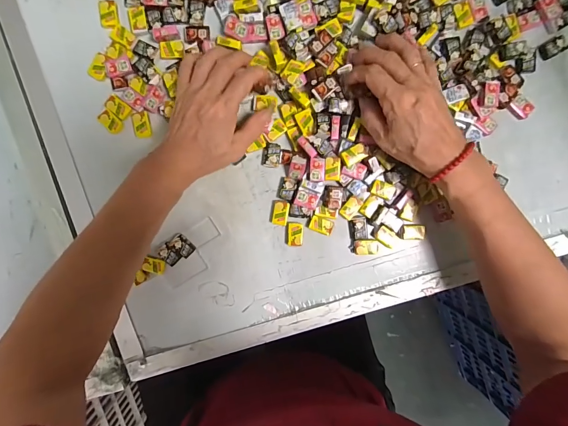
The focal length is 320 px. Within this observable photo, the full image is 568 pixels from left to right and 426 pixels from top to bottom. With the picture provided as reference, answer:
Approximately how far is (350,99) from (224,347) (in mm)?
317

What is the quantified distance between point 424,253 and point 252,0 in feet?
1.086

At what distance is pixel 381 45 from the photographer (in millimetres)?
329

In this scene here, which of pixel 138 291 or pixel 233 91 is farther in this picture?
pixel 138 291

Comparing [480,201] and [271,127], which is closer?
[480,201]

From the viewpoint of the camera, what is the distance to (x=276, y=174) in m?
0.369

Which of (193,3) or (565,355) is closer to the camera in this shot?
(565,355)

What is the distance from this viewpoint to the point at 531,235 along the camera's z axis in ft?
0.960

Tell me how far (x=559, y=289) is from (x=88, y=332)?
0.391 meters

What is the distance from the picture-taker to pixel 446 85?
35.5cm

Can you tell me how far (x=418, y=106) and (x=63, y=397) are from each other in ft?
1.215

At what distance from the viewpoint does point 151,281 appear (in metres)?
0.375

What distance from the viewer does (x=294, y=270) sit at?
38.1cm

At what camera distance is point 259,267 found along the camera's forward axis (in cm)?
38.0

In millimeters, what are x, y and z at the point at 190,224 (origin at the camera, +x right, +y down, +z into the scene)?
(-109, 13, 373)

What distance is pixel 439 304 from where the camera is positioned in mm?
1109

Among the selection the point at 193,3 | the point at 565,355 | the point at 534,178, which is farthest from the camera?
the point at 534,178

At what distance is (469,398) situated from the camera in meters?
1.089

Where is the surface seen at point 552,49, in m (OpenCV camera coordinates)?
(0.292, -0.178, 0.356)

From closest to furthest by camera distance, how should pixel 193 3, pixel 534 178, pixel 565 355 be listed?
pixel 565 355, pixel 193 3, pixel 534 178

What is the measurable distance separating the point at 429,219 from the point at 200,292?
11.01 inches

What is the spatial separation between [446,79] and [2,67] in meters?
0.487

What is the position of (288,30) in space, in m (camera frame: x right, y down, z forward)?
(0.005, -0.190, 0.337)
